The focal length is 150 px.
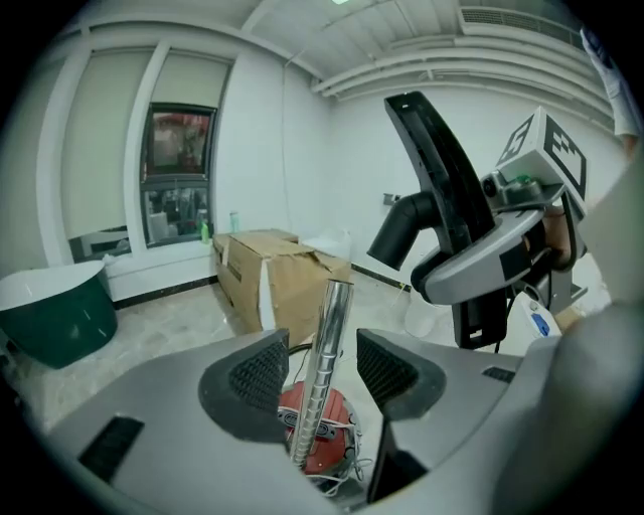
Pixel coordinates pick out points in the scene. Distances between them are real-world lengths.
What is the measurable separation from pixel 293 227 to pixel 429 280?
6.549 feet

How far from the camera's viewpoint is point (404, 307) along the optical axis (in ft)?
4.63

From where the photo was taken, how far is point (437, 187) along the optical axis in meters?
0.11

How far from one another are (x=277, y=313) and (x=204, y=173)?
5.324 ft

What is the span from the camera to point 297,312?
0.83m

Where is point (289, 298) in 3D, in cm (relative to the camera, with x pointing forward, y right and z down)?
(74.5, -17.8, 22.2)

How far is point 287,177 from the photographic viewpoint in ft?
5.62

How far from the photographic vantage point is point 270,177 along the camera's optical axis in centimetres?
156.8

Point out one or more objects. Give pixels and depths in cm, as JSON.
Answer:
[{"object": "wand", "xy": [329, 333], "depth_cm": 13.4}, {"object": "cardboard box", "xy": [266, 278], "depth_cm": 64.9}]

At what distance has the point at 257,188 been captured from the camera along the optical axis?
1.51m

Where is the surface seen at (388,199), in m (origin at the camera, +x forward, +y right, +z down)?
(1.574, 0.722, -0.617)

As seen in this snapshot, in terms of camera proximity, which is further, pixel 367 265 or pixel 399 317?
pixel 367 265

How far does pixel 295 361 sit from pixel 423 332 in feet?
3.22

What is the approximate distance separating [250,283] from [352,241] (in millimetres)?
1614

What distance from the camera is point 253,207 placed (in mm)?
1543

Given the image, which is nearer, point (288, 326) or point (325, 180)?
point (288, 326)

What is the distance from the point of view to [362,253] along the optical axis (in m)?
2.01

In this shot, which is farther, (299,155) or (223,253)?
(299,155)
